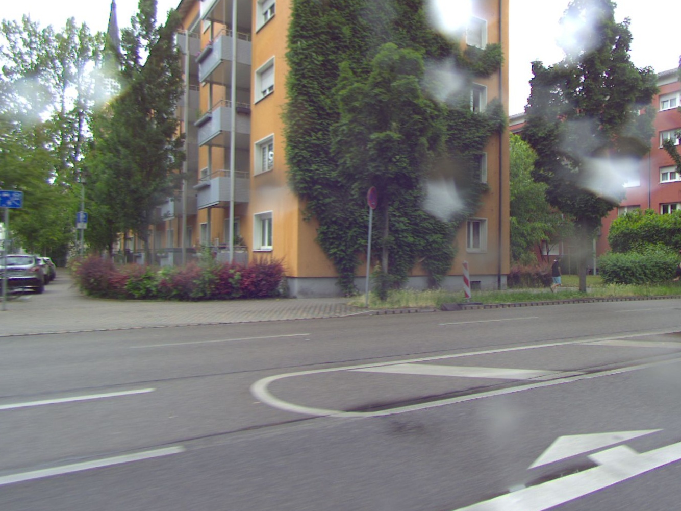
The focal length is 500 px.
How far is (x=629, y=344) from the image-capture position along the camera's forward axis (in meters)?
7.79

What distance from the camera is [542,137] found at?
59.3ft

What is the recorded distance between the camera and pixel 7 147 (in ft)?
49.8

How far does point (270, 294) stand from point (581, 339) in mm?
10585

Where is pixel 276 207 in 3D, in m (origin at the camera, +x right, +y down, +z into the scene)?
(-2.26, -1.64, 18.01)

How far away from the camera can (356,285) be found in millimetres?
18087

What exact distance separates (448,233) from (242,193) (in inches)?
333

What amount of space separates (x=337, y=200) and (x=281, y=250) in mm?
2582

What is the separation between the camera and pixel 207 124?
69.8 ft

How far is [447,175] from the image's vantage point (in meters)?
19.9

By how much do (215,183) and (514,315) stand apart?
13047mm

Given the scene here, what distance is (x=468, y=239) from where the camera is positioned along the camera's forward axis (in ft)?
69.6

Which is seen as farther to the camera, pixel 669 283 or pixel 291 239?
pixel 669 283

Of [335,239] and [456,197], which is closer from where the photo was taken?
[335,239]

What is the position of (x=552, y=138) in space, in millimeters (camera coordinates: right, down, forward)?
(7552, -4008, 17385)

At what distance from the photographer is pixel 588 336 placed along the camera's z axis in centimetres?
847

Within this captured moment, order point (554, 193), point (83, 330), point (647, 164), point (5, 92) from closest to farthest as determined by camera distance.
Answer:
point (83, 330), point (5, 92), point (554, 193), point (647, 164)

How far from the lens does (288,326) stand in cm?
1019

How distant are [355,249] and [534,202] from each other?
23.6 meters

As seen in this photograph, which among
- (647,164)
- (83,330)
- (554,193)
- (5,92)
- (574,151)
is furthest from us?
(647,164)

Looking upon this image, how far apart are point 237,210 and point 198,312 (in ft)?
30.7

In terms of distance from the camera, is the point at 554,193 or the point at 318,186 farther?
the point at 554,193

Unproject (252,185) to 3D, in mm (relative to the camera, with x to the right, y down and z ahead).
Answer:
(-3511, -2684, 20189)
